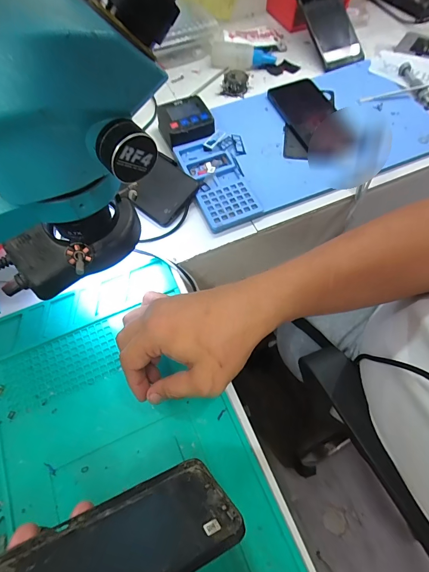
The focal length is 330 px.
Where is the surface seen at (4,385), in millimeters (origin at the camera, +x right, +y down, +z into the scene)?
(-218, 103, 345)

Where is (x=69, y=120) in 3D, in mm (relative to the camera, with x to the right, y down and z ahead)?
(-79, -89, 181)

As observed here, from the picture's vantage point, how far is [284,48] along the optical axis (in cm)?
62.2

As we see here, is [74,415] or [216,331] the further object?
[74,415]

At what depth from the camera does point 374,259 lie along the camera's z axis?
304 millimetres

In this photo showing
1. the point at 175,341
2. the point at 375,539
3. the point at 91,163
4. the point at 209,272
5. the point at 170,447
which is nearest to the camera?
the point at 91,163

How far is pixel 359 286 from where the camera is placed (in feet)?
1.031

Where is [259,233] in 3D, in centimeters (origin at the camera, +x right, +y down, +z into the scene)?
(5.8, -6.7, 42.6)

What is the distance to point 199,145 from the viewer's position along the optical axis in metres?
0.478

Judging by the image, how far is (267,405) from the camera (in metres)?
1.065

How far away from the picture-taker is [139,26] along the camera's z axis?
185mm

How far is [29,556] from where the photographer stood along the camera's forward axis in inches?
7.78

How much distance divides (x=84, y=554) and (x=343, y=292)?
0.895 feet

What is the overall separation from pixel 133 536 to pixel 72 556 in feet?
0.115

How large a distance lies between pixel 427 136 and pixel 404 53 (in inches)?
8.22

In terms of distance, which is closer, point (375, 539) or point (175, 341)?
point (175, 341)

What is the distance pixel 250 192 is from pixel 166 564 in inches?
15.14

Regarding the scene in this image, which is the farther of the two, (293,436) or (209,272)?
(293,436)

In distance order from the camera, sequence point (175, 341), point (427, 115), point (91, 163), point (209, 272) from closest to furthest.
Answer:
1. point (91, 163)
2. point (175, 341)
3. point (209, 272)
4. point (427, 115)

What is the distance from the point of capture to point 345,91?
54.8 centimetres

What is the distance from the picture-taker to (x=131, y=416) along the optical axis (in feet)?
1.079

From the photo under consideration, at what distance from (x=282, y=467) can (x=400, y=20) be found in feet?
3.757

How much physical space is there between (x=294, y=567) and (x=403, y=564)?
2.976 feet
